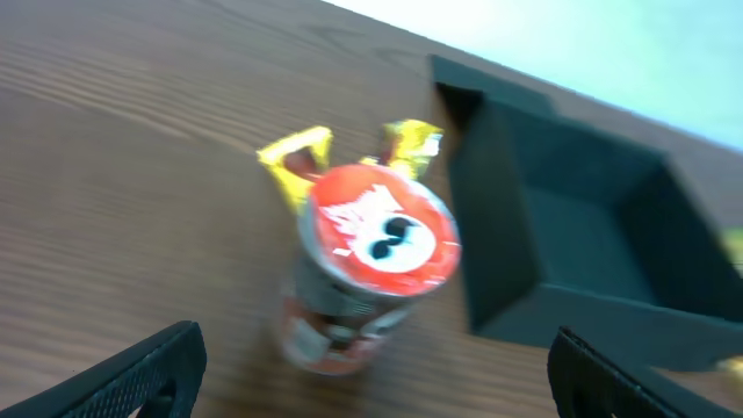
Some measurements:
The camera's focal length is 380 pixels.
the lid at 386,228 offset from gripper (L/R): Right 0.6 centimetres.
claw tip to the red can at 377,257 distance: 5.8 centimetres.
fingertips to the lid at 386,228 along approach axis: 7.2 centimetres.
